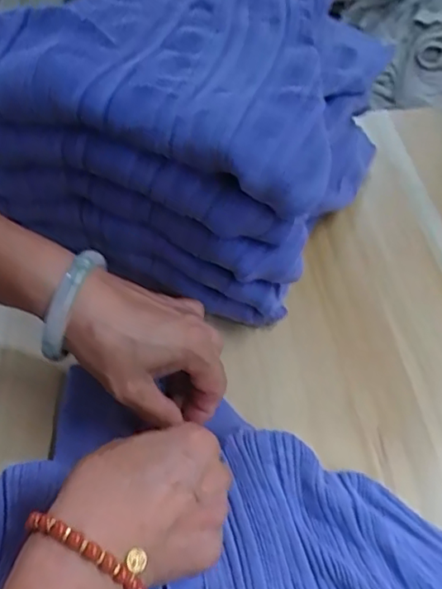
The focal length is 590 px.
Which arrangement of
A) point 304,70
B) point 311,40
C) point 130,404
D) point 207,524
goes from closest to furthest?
point 207,524 < point 130,404 < point 304,70 < point 311,40

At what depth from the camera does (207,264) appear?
415 millimetres

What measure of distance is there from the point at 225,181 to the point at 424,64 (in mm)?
1465

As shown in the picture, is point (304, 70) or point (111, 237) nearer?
point (304, 70)

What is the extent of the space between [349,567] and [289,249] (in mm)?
202

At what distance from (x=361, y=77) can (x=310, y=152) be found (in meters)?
0.143

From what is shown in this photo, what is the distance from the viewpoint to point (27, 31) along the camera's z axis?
0.397m

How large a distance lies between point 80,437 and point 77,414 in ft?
0.057

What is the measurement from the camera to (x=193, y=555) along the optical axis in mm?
291

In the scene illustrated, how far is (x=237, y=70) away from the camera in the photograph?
1.264 feet

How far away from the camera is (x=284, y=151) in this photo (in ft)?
1.164

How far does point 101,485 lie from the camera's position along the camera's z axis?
288mm

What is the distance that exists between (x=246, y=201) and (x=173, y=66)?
0.350 feet

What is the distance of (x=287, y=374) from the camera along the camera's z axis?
44.3 cm

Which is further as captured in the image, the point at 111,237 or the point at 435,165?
the point at 435,165

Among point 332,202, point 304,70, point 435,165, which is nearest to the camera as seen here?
point 304,70

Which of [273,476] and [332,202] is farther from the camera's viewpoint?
[332,202]

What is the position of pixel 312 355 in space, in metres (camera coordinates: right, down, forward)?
(0.070, 0.047, 0.454)

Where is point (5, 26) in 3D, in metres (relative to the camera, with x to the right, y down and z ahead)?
(-0.143, -0.177, 0.396)

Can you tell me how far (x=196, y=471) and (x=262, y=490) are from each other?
3.23 inches

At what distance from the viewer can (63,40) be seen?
39.1cm

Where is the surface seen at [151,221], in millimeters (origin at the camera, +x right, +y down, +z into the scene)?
(-47, -50, 404)

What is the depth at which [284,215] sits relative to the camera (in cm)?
38.0
